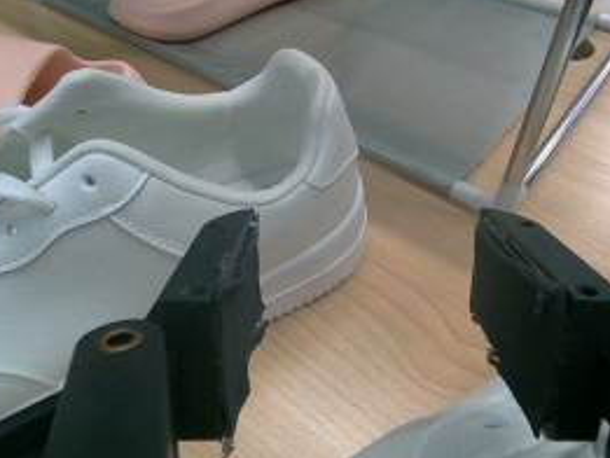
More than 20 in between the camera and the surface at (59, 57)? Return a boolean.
false
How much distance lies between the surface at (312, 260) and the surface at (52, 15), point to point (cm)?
around 38.9 cm
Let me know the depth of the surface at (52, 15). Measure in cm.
around 46.0 cm
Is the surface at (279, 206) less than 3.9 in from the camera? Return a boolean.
false
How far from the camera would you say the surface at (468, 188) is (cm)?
around 28.0 cm
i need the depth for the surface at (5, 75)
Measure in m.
around 0.283 m
